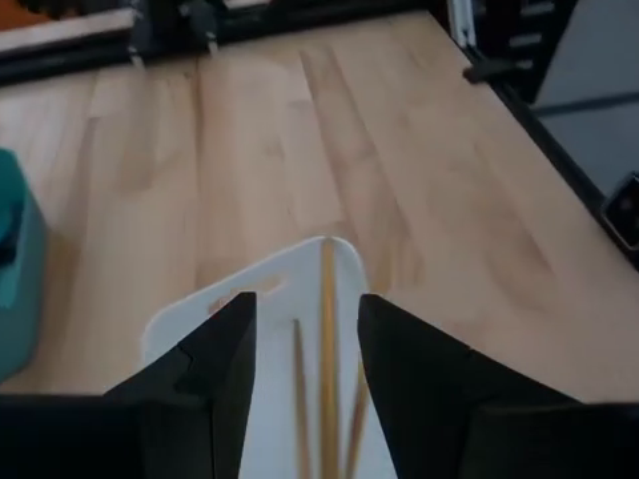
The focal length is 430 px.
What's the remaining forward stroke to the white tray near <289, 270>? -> About 163mm.
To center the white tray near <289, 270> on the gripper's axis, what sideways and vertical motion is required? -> 2mm to the left and 58mm down.
